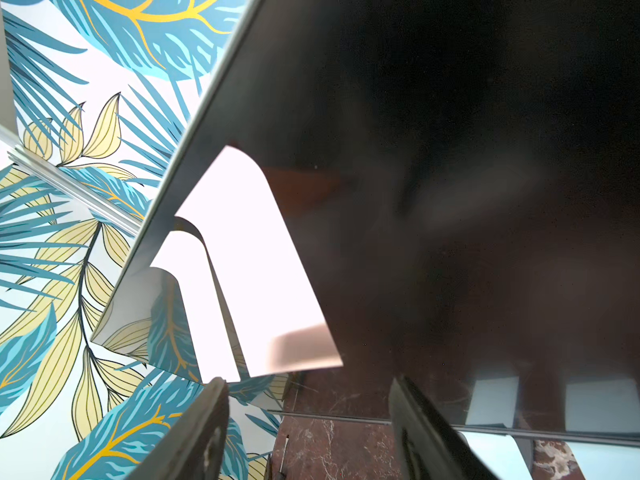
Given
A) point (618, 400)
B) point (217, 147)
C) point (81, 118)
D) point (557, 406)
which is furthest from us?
point (81, 118)

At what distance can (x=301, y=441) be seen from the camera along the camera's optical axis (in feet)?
2.299

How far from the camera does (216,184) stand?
98 mm

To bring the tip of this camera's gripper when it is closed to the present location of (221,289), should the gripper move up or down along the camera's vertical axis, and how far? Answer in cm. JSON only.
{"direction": "up", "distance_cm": 2.8}

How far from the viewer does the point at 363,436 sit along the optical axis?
58.2 cm

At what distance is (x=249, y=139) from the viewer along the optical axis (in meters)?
0.082

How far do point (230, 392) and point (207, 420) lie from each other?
46.4 cm

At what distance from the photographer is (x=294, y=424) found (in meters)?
0.752

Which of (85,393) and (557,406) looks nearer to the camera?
(557,406)

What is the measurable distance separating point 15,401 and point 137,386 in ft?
0.700

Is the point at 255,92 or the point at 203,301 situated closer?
the point at 255,92

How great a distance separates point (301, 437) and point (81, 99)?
881 millimetres

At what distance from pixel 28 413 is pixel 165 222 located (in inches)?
29.13

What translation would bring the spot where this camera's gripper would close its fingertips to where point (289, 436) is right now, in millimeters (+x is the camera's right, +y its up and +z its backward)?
(-81, -451, -644)

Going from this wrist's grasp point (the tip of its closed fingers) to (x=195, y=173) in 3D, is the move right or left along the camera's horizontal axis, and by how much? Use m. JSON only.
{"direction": "left", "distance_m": 0.042}

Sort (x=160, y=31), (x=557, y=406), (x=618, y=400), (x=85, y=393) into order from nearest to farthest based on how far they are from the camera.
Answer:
(x=618, y=400)
(x=557, y=406)
(x=160, y=31)
(x=85, y=393)

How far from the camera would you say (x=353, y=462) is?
1.858 ft

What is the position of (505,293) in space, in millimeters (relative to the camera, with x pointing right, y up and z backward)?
(77, -21, -117)

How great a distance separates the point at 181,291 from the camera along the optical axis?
162mm

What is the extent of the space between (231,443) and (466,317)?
852 mm

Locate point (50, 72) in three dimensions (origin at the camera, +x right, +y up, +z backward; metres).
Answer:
(-0.517, 0.299, -0.485)

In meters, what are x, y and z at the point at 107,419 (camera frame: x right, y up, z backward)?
(-0.488, -0.383, -0.599)

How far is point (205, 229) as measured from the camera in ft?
0.384

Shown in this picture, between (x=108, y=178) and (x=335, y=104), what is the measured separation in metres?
0.819

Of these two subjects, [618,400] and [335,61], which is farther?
[618,400]

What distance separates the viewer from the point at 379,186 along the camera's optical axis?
8.7cm

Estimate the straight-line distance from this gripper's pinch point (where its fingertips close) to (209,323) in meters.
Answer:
0.067
